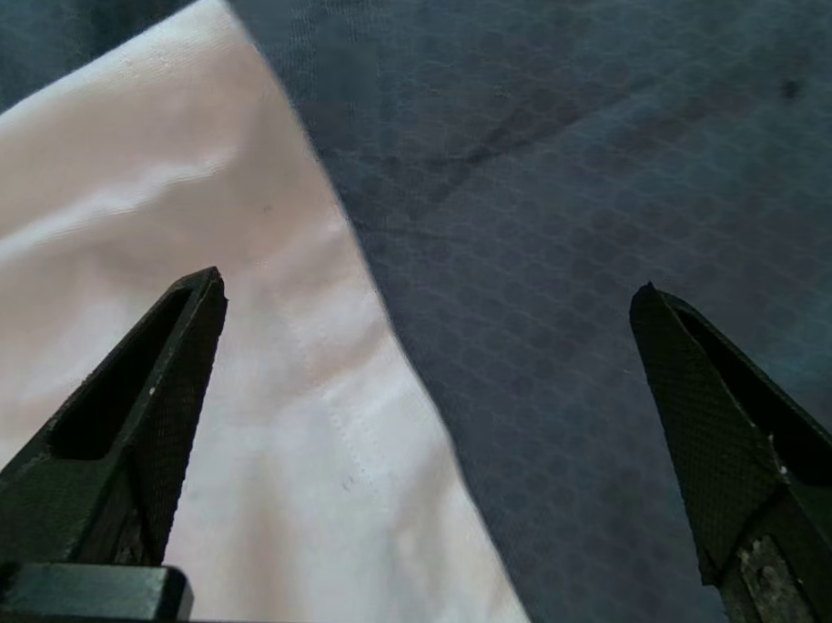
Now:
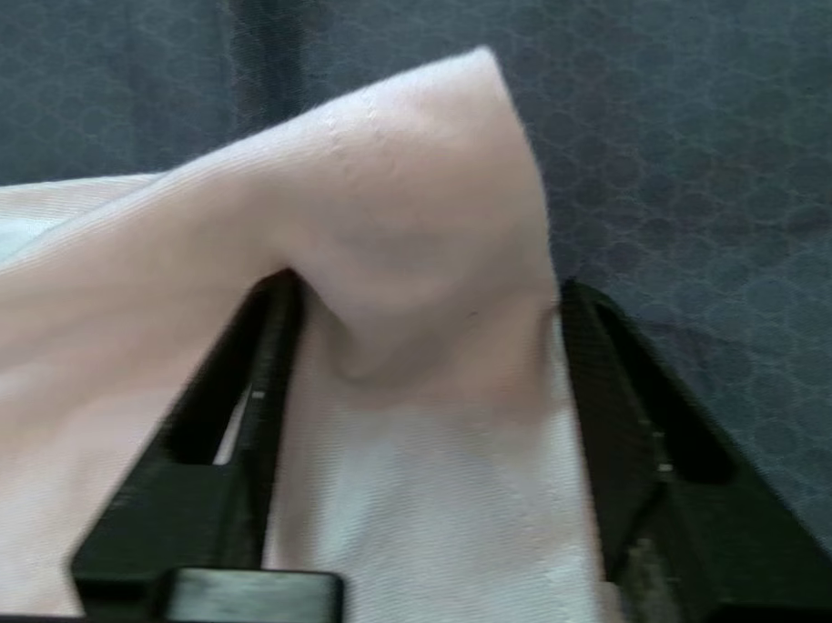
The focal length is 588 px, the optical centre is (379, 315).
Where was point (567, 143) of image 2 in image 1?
[330, 109]
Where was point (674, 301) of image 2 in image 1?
[404, 211]
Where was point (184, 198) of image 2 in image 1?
[48, 143]
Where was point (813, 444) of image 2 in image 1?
[490, 295]
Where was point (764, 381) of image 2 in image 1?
[460, 258]
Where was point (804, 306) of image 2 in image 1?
[479, 208]
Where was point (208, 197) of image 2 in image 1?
[66, 141]
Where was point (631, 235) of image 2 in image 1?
[374, 169]
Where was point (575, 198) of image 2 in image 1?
[338, 147]
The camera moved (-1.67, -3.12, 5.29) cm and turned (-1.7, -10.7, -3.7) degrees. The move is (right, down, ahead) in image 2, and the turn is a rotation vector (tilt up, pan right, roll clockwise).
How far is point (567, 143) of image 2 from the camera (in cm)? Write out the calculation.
In image 1: (330, 109)
Lens distortion: small
Without the rotation = (330, 109) rotated by (1.7, 10.7, 3.7) degrees = (454, 89)
Shift in x = 454 - 567 = -113 px
Pixels from centre = 454 - 379 = 75 px
Depth = (focal length * move right - pixels from centre * move ahead) / shift = (588 * (-1.67) - 75 * 5.29) / (-113) = (-981.96 - 396.75) / (-113) = -1378.71 / (-113) = 12.2 cm
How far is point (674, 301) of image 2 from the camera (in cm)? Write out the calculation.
In image 1: (404, 211)
Lens distortion: small
Without the rotation = (404, 211) rotated by (1.7, 10.7, 3.7) degrees = (524, 195)
Shift in x = 524 - 674 = -150 px
Pixels from centre = 524 - 379 = 145 px
Depth = (focal length * move right - pixels from centre * move ahead) / shift = (588 * (-1.67) - 145 * 5.29) / (-150) = (-981.96 - 767.05) / (-150) = -1749.01 / (-150) = 11.7 cm
